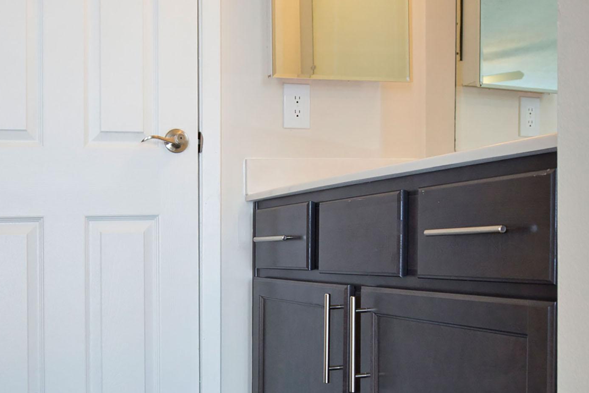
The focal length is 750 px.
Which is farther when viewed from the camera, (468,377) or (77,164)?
(77,164)

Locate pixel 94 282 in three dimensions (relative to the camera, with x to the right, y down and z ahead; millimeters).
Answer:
(-504, 217, 1875)

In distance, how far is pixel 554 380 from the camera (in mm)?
954

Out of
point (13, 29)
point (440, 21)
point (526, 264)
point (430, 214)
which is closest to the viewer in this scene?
point (526, 264)

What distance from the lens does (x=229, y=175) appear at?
2004mm

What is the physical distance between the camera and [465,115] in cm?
203

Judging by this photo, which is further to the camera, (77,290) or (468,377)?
(77,290)

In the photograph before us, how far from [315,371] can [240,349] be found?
0.46 metres

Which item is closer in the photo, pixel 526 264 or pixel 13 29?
pixel 526 264

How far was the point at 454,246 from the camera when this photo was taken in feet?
3.78

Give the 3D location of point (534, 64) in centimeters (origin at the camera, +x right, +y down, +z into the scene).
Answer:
(53, -29, 168)

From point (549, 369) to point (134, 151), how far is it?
1235mm

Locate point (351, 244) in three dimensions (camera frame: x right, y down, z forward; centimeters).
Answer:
(11, 9, 146)

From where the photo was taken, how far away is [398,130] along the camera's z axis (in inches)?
85.7

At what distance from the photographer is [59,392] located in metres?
1.85

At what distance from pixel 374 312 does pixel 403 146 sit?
902 mm

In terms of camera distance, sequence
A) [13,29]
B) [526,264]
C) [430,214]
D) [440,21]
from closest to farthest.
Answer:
[526,264], [430,214], [13,29], [440,21]

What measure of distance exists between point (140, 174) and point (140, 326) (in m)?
0.39

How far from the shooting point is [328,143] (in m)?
2.11

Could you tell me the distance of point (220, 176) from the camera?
1.99 meters

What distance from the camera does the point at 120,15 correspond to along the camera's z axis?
1884 mm

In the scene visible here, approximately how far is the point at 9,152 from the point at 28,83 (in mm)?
178

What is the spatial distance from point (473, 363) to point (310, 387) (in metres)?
0.59
